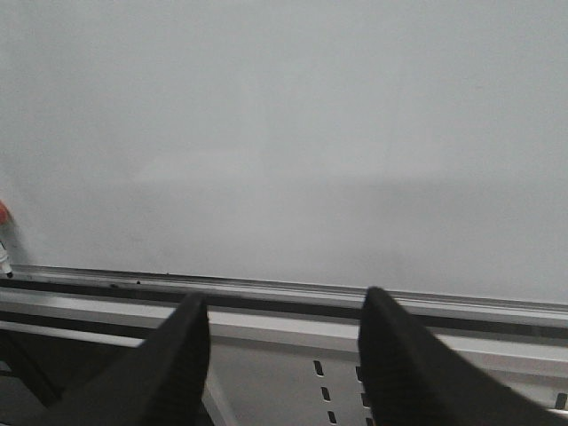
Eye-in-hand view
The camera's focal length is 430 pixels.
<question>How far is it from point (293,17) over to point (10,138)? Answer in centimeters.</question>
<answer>approx. 25.1 cm</answer>
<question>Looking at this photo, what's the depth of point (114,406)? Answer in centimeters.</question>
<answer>approx. 6.6 cm</answer>
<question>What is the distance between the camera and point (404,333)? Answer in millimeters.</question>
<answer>approx. 88 mm</answer>
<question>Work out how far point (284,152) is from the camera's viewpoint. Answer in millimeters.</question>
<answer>approx. 274 mm</answer>
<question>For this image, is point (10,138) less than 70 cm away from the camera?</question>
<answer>yes</answer>
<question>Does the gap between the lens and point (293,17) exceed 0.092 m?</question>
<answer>yes</answer>
